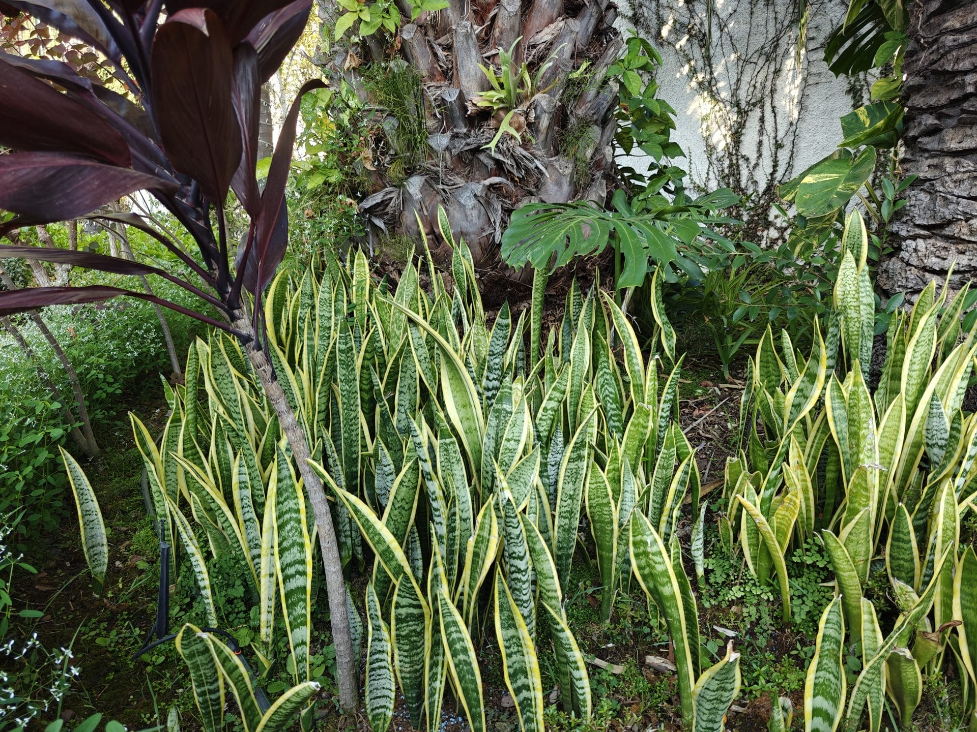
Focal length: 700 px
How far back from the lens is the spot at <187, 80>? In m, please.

0.88

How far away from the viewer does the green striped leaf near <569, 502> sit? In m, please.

1.57

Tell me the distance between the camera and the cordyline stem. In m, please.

1.34

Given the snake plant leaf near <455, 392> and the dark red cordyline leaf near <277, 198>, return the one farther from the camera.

snake plant leaf

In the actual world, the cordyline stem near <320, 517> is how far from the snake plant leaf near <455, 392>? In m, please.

0.44

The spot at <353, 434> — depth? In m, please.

1.79

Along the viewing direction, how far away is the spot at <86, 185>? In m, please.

0.89

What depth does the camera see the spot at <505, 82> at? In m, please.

2.43

